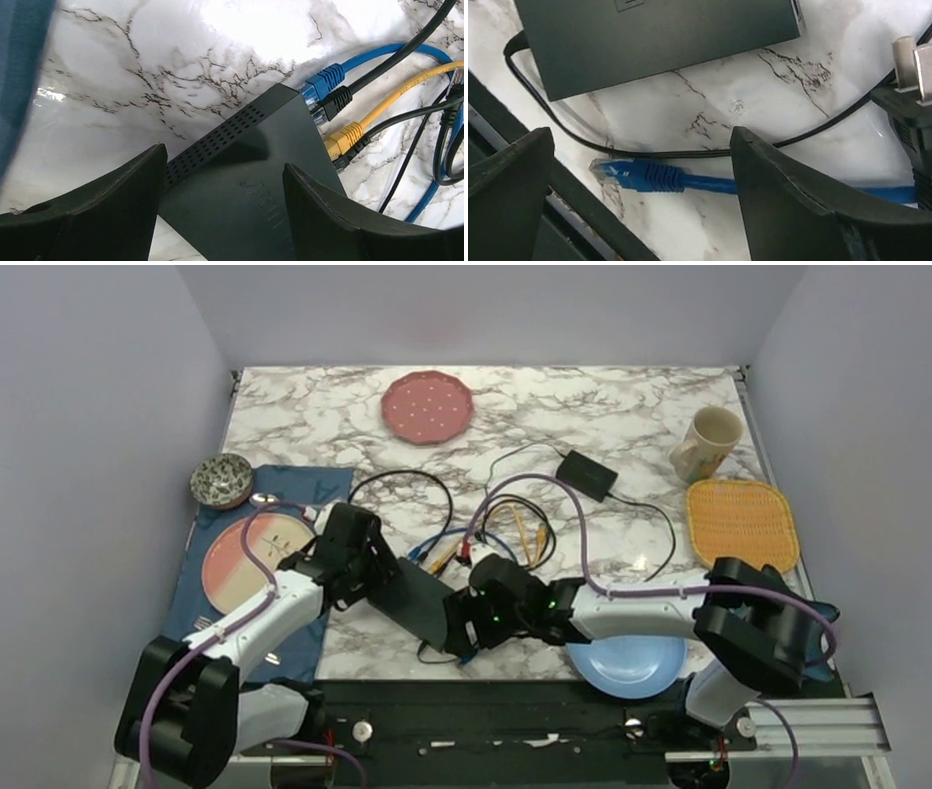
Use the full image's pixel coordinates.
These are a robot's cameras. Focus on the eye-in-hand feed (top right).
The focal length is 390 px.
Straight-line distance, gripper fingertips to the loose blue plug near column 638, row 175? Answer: approximately 0.024 m
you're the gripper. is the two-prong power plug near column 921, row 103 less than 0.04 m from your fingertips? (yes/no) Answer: no
